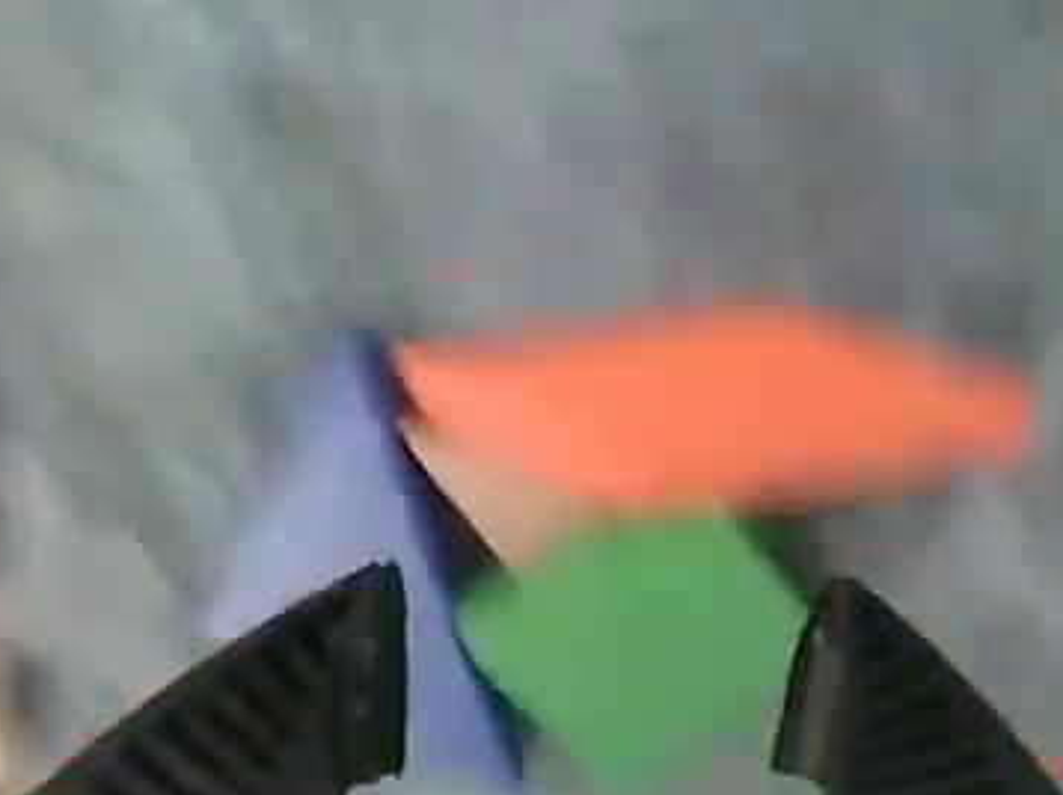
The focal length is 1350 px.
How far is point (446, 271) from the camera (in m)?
0.17
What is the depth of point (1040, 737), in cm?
18.2
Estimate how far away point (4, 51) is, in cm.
16.5
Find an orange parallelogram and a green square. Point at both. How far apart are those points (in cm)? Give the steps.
Orange parallelogram: pixel (714, 401), depth ~ 15.9 cm
Green square: pixel (630, 645), depth ~ 16.6 cm
Gap in the image plane ~ 3.1 cm
Depth gap = 16.6 - 15.9 = 0.7 cm
Distance = sqrt(gap in the image plane**2 + depth gap**2) = sqrt(3.1**2 + 0.7**2) = 3.2 cm
